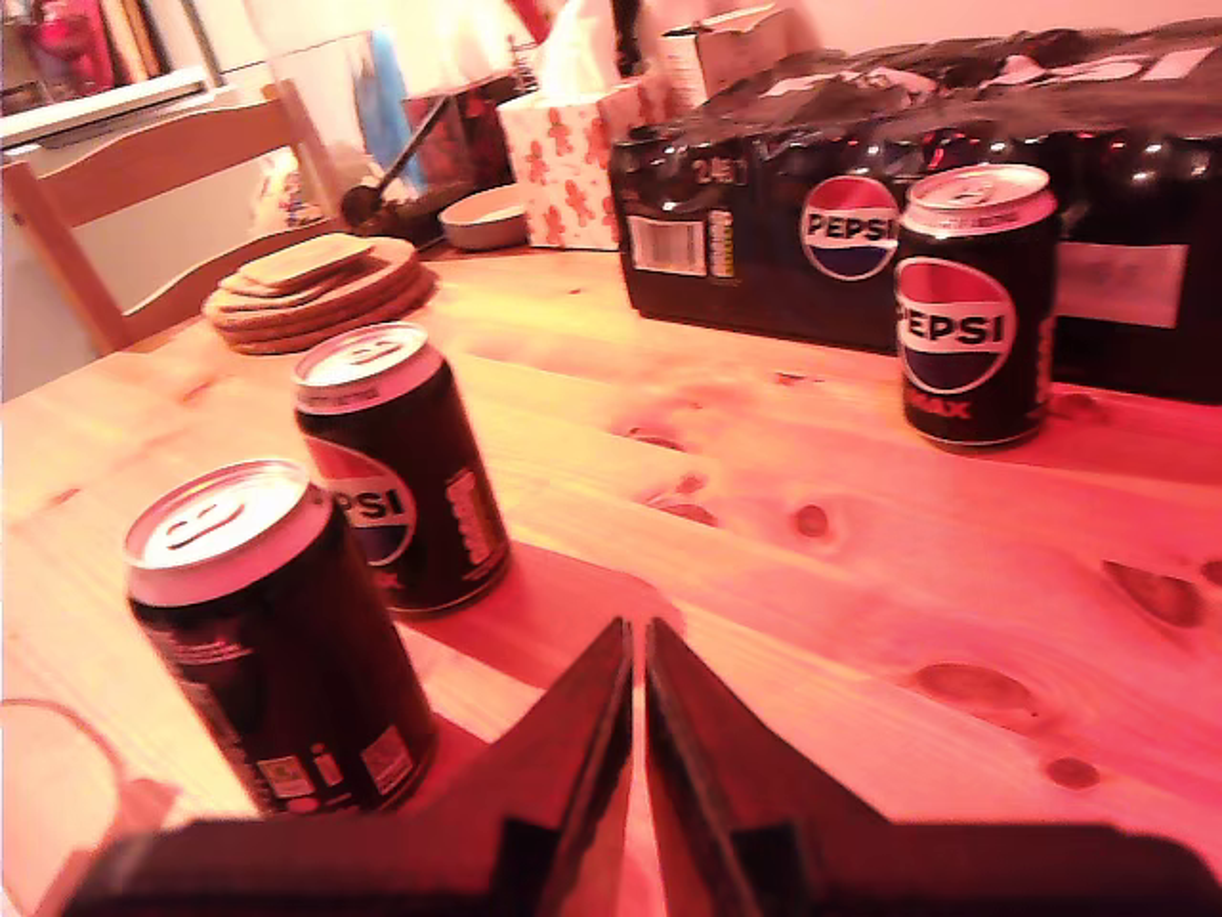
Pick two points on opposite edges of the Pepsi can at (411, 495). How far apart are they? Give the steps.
Actual size ≈ 12.2 cm
Endpoints: (350, 333), (452, 605)
Apparent size = √((452 − 350)² + (605 − 333)²) = 290 px
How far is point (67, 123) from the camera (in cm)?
174.3
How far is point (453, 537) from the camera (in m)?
0.361
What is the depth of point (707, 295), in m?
0.566
